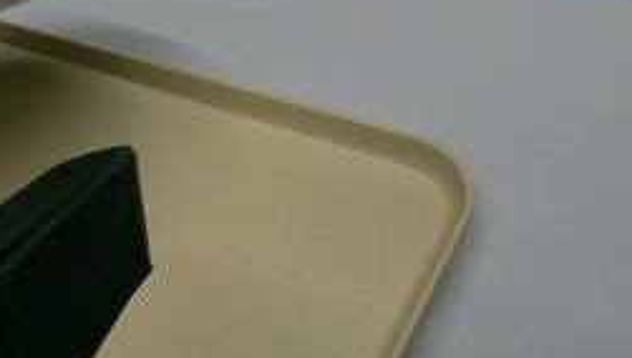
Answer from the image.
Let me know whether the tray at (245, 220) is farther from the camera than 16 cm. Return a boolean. true
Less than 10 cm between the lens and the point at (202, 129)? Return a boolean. false
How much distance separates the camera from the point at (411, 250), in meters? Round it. about 0.25 m
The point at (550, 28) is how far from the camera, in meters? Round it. about 0.37 m
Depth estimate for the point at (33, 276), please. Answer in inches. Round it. about 3 in
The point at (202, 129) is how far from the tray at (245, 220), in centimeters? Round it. about 8 cm
